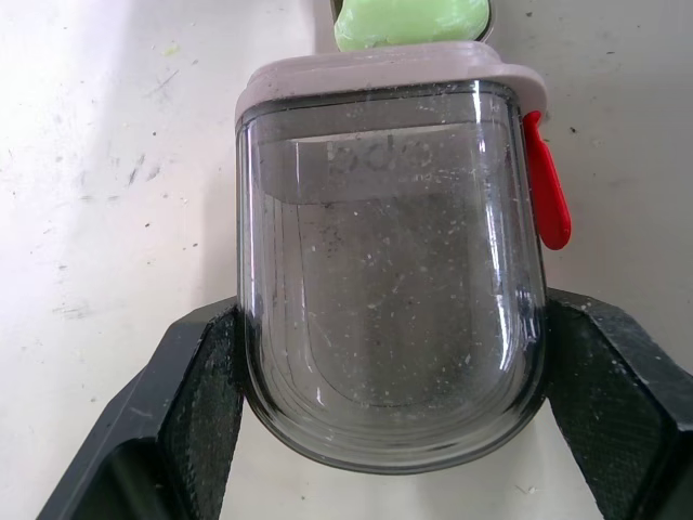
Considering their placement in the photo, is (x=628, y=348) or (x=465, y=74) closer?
(x=628, y=348)

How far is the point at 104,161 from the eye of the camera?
170 mm

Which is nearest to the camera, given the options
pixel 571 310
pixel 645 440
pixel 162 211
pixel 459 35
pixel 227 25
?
pixel 645 440

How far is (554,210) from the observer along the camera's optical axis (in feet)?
0.30

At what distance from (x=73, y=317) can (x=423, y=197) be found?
0.426 feet

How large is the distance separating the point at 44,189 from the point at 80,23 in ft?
0.35

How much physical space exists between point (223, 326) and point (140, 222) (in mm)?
89

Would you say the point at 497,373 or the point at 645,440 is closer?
the point at 645,440

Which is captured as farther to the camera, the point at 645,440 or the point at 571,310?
the point at 571,310

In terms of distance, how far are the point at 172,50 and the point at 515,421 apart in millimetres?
202

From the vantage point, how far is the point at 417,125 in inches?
3.46

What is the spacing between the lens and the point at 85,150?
6.86 inches

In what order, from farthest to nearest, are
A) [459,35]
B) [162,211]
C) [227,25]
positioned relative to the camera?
[227,25], [162,211], [459,35]

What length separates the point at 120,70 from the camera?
0.19 meters

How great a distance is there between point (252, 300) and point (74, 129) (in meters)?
0.15

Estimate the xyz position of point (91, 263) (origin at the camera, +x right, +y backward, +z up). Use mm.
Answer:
(-94, -152, -1)

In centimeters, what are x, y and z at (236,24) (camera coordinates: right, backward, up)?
(-5.0, -18.7, 10.6)

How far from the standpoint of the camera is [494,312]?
0.08 m

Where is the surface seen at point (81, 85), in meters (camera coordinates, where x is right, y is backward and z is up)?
(-0.125, -0.195, 0.082)

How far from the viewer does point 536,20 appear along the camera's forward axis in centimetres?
15.2

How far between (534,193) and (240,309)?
0.07m

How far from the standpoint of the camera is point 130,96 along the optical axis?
0.18 metres

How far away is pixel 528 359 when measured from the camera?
0.269ft
